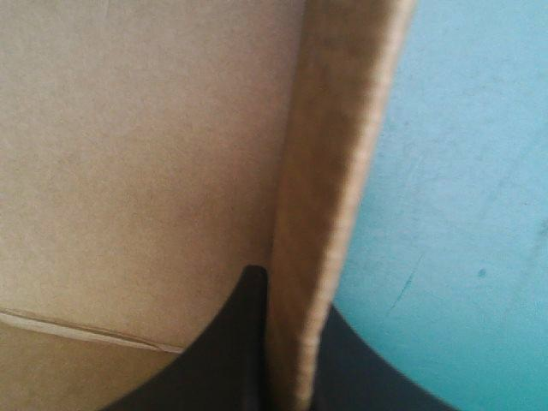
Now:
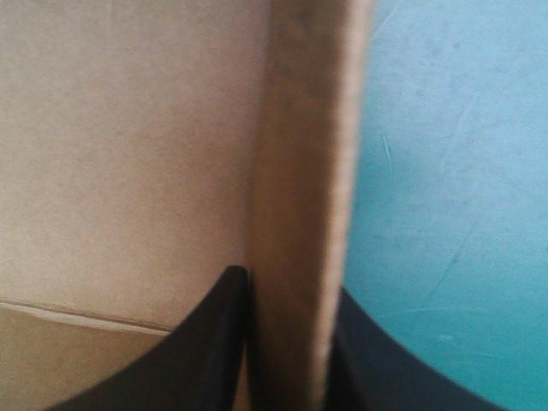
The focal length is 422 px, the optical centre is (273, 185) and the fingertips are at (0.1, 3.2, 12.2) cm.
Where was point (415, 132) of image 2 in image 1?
[379, 182]
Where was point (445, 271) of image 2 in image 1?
[401, 290]
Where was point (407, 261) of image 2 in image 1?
[372, 281]
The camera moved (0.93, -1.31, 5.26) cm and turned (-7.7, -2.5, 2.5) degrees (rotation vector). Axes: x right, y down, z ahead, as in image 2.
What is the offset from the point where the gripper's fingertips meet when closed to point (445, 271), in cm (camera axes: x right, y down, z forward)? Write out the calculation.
In image 1: (401, 290)
Lens distortion: small
Without the rotation = (401, 290) rotated by (7.7, 2.5, -2.5) degrees = (421, 226)
Shift in y = 226 - 271 = -45 px
Pixels from centre = 226 - 185 = 41 px
Depth = (focal length · move down - pixels from centre · move ahead) / shift = (422 · (-1.31) - 41 · 5.26) / (-45) = (-552.82 - 215.66) / (-45) = -768.48 / (-45) = 17.1 cm
Right of the camera = (x - centre x) · depth / focal length = (445 - 273) · 17.1 / 422 = 7.0 cm
Down from the camera = (y - centre y) · depth / focal length = (271 - 185) · 17.1 / 422 = 3.5 cm
From the fingertips = (right, down, depth) - fingertips = (7.0, 3.5, 17.1) - (0.1, 3.2, 12.2) = (6.9, 0.3, 4.9) cm
Between the fingers? no
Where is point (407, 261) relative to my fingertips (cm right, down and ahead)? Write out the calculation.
In image 1: (372, 281)
Lens distortion: small
Without the rotation = (372, 281) rotated by (7.7, 2.5, -2.5) degrees = (392, 219)
Shift in y = 219 - 261 = -42 px
Pixels from centre = 219 - 185 = 34 px
Depth = (focal length · move down - pixels from centre · move ahead) / shift = (422 · (-1.31) - 34 · 5.26) / (-42) = (-552.82 - 178.84) / (-42) = -731.66 / (-42) = 17.4 cm
Right of the camera = (x - centre x) · depth / focal length = (407 - 273) · 17.4 / 422 = 5.5 cm
Down from the camera = (y - centre y) · depth / focal length = (261 - 185) · 17.4 / 422 = 3.1 cm
From the fingertips = (right, down, depth) - fingertips = (5.5, 3.1, 17.4) - (0.1, 3.2, 12.2) = (5.4, -0.1, 5.2) cm
Between the fingers? no
